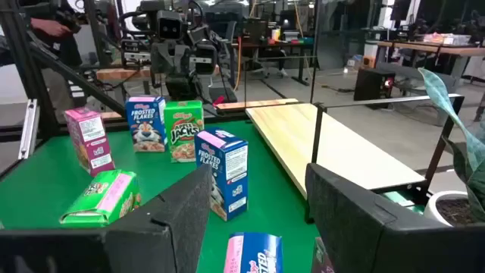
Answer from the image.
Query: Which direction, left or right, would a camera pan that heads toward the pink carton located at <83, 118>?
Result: left
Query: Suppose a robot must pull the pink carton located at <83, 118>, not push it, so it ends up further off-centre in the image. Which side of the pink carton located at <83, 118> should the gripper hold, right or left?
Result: left
